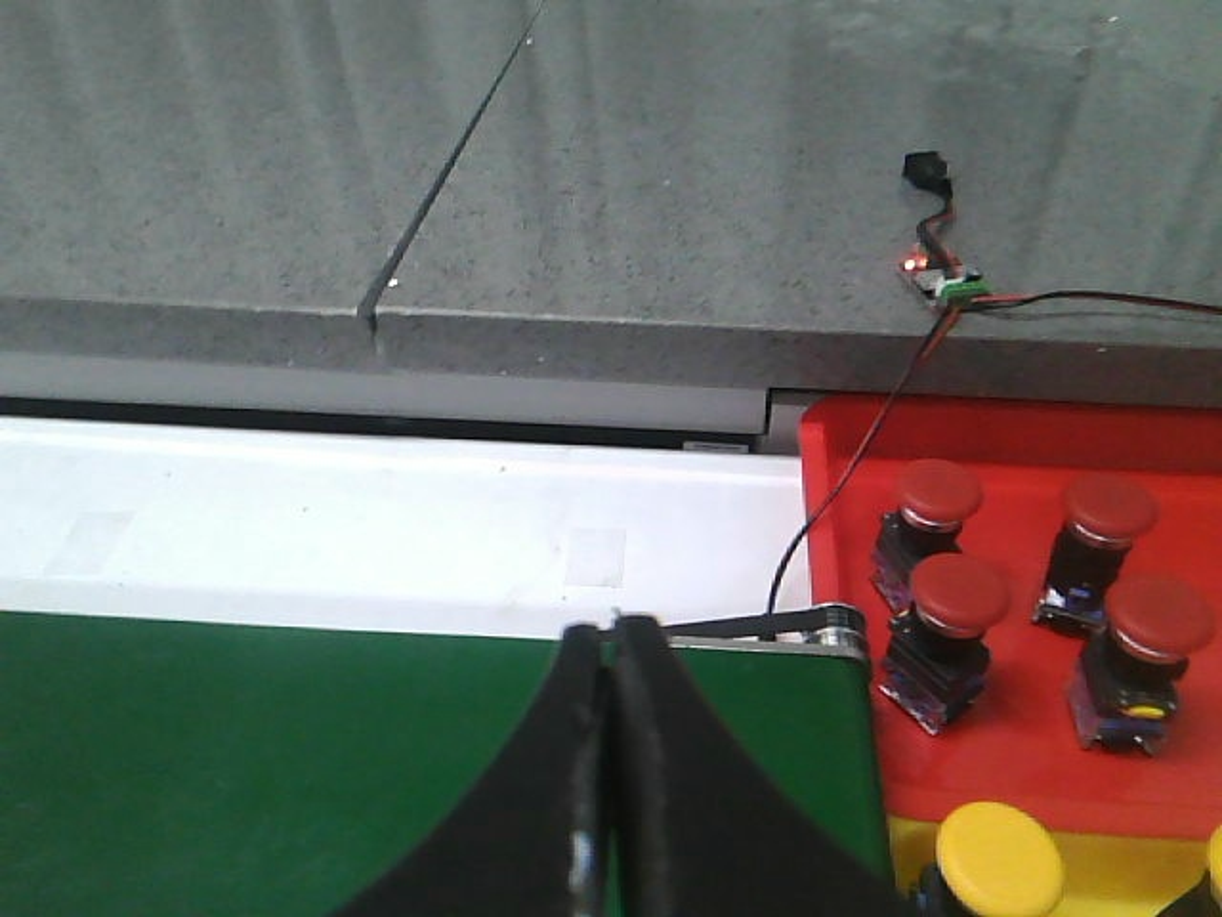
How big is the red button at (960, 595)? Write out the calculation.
Actual size ≈ 3.6 cm
Edge pixels: (913, 595), (1007, 595)
Apparent size = 1007 - 913 = 94 px
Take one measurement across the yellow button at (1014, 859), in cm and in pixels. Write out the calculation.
Actual size ≈ 3.7 cm
Edge pixels: (938, 859), (1060, 859)
Apparent size = 1060 - 938 = 122 px
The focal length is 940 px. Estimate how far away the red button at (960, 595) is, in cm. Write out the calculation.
Depth = focal length × actual size / apparent size = 940 × 3.6 / 94 = 36.0 cm
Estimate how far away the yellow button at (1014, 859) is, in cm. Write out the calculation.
Depth = focal length × actual size / apparent size = 940 × 3.7 / 122 = 28.5 cm
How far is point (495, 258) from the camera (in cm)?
54.6
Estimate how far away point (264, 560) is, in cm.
50.4
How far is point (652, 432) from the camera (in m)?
0.568
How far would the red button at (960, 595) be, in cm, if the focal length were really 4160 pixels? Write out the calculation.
Depth = focal length × actual size / apparent size = 4160 × 3.6 / 94 = 159.3 cm
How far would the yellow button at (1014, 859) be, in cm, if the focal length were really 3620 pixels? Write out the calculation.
Depth = focal length × actual size / apparent size = 3620 × 3.7 / 122 = 109.8 cm
